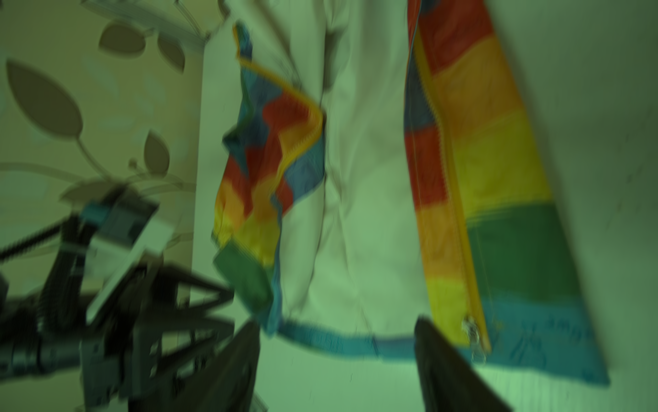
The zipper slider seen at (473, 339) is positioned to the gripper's right.
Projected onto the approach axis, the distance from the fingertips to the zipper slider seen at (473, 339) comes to 5cm.
